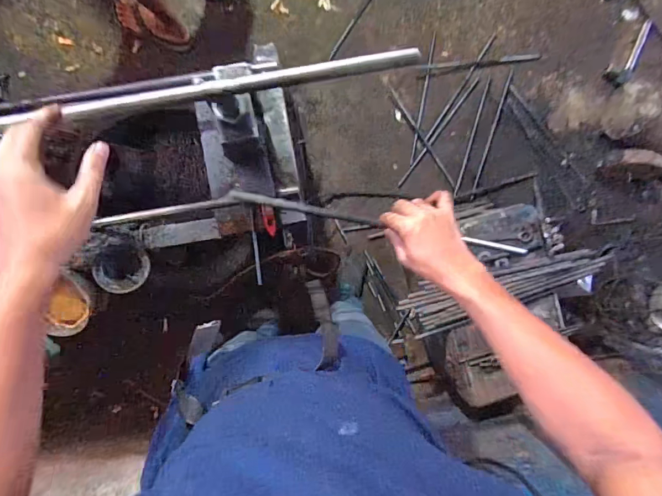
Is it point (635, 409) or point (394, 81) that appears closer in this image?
point (635, 409)

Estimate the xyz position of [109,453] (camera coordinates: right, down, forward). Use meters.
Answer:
(-0.674, 0.628, 1.208)

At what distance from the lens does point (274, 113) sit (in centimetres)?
65.7

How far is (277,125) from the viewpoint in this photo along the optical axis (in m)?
0.659

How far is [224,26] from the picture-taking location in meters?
1.351

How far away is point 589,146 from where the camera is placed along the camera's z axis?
1.390 metres

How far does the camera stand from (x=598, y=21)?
141.5cm

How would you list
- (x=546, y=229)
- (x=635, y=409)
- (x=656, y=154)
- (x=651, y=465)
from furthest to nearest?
(x=656, y=154) → (x=546, y=229) → (x=635, y=409) → (x=651, y=465)

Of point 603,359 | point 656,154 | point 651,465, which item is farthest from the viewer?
point 603,359

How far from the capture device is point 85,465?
1152 mm

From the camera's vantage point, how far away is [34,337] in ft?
1.065

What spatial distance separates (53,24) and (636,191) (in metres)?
2.012

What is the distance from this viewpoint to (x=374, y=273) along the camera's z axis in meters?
1.394

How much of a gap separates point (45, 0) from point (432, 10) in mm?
1262

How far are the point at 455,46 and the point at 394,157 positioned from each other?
427 mm

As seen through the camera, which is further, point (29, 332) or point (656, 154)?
point (656, 154)

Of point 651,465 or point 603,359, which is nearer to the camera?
point 651,465

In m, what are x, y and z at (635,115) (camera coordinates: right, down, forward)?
(0.976, -0.427, 1.271)

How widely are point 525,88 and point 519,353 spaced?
130.4 cm

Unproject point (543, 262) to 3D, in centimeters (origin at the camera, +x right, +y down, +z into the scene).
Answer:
(54.6, 3.6, 102.0)

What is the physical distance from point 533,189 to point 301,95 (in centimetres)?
86.0

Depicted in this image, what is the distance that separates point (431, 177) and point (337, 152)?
0.336 metres

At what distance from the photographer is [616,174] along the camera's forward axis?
52.92 inches
